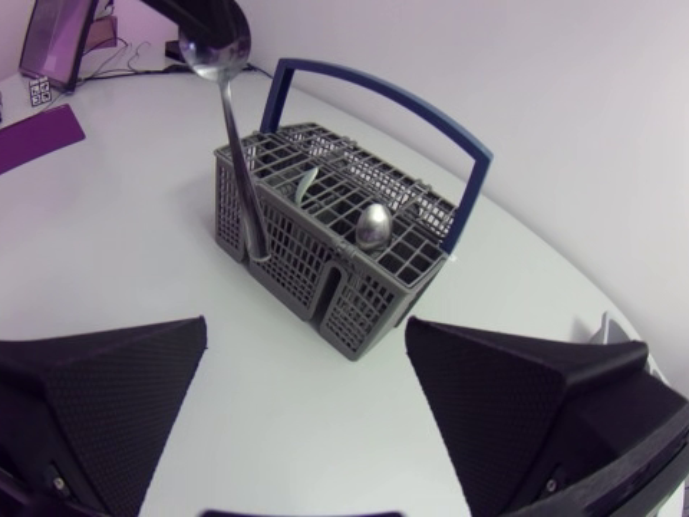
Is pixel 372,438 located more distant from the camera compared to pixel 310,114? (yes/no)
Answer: no
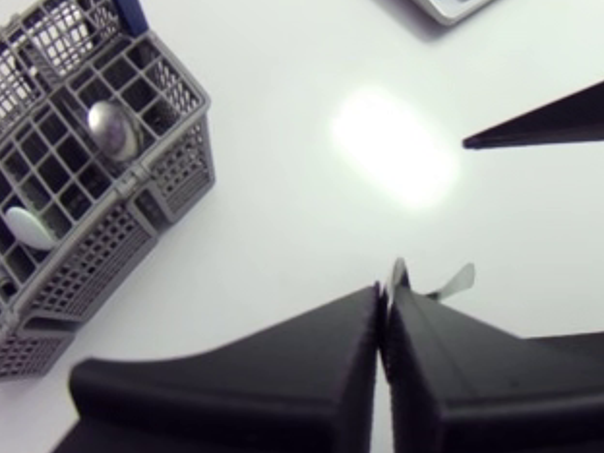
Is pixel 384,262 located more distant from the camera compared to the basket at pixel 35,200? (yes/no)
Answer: yes
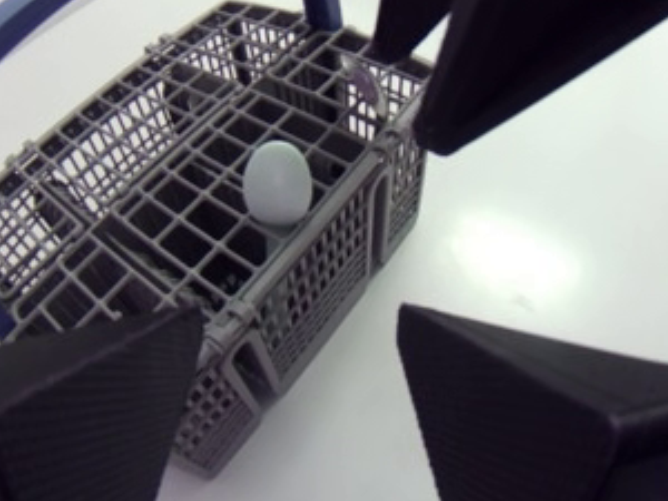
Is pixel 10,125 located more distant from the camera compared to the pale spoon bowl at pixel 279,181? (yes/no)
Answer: yes
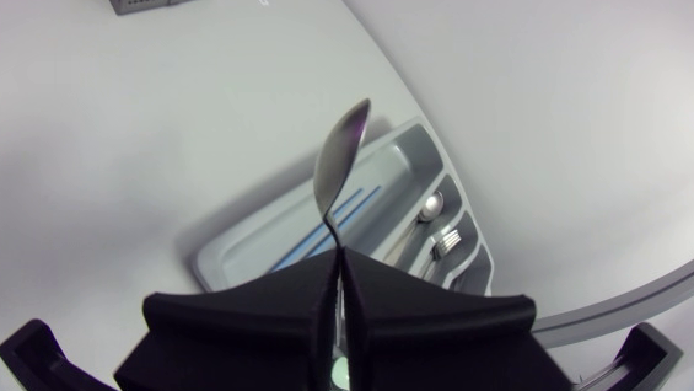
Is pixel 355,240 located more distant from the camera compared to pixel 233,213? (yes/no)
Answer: yes
